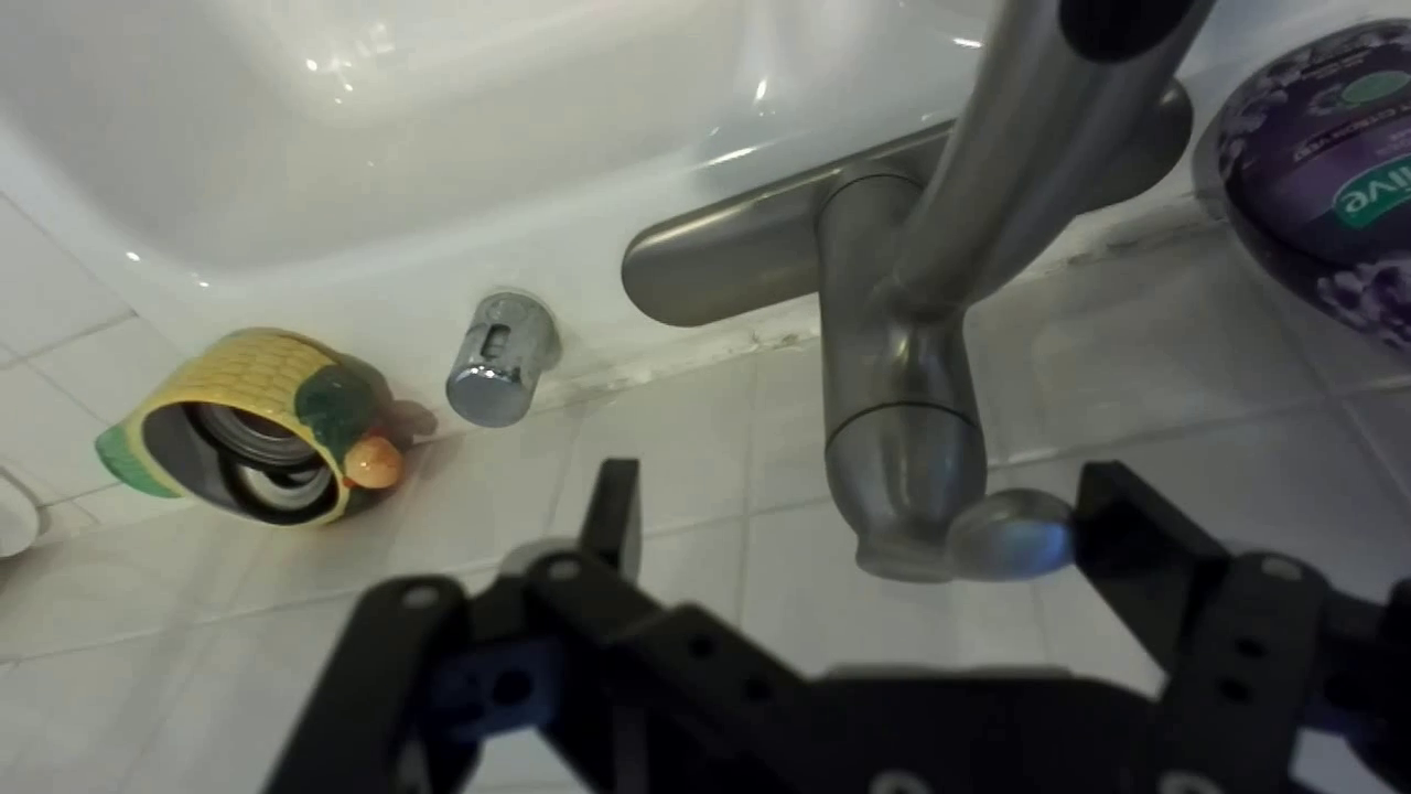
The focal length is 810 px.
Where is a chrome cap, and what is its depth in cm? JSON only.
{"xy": [501, 357], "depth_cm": 38.9}
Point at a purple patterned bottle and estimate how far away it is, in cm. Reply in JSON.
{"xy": [1323, 165], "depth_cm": 26.9}
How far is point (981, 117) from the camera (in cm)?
16.1
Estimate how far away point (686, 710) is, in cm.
8.4
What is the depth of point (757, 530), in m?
0.348
